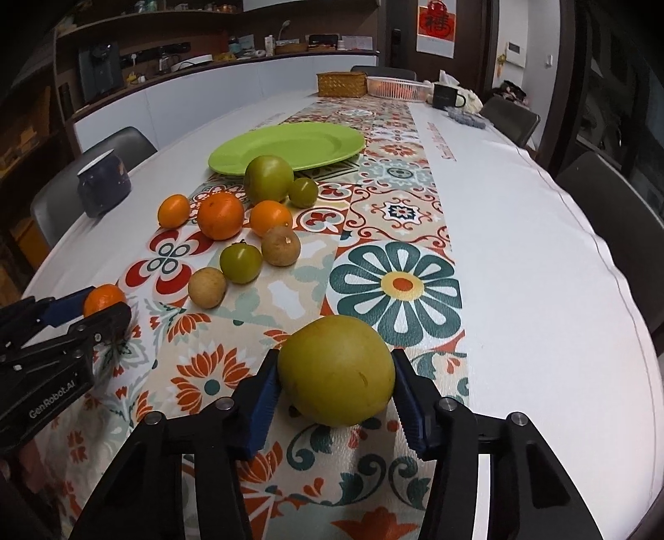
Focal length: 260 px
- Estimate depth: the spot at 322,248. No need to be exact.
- 19 cm
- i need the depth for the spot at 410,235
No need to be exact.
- 20 cm
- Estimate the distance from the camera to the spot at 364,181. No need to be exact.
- 27 cm
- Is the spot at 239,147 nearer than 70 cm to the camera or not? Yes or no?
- Yes
